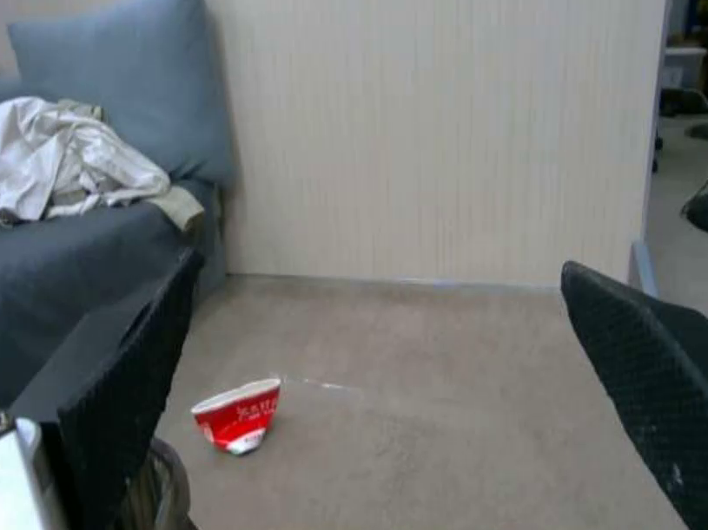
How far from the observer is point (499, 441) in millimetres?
719

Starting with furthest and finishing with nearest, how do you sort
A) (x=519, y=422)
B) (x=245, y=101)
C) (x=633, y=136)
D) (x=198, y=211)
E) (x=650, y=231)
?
(x=650, y=231) > (x=245, y=101) > (x=198, y=211) > (x=633, y=136) > (x=519, y=422)

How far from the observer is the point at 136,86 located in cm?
115.6

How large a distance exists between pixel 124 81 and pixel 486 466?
1150 mm

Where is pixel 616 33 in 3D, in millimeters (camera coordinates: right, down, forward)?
(580, -384, 947)

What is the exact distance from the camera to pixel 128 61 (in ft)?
3.761

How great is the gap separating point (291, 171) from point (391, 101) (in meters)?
0.333

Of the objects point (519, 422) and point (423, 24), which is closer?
point (519, 422)

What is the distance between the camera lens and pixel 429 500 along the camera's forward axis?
2.095ft

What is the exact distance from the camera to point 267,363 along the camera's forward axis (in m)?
0.987

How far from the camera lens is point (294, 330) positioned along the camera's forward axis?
43.27 inches

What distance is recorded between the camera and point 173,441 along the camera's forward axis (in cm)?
80.6

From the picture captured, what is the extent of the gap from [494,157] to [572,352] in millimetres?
406

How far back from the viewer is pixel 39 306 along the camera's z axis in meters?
0.793

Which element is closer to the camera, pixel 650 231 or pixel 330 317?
pixel 330 317

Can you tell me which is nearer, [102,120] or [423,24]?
[423,24]

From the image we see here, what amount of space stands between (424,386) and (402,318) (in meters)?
0.237

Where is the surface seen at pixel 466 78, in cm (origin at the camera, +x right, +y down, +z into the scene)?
(27.6, -34.4, 105.6)

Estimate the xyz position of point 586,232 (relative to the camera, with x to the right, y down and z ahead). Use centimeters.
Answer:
(58.3, -6.1, 106.5)

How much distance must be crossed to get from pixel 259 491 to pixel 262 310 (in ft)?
1.797

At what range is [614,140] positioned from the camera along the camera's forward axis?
3.277ft

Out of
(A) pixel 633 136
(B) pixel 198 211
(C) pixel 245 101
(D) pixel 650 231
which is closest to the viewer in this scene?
(A) pixel 633 136

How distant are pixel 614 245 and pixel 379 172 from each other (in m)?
0.611
